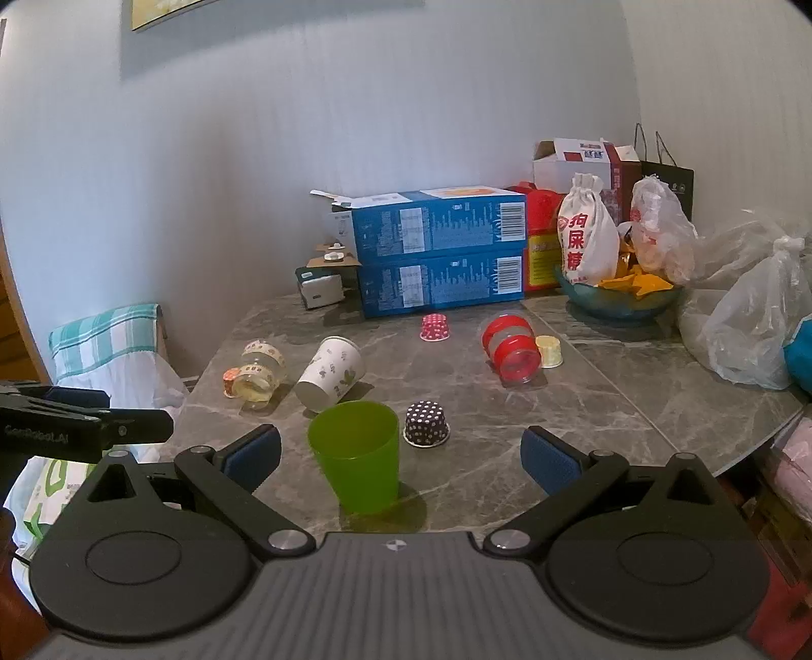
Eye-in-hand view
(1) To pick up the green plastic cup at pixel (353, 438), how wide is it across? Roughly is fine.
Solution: approx. 6 centimetres
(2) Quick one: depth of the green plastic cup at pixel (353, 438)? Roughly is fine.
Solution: approx. 31 centimetres
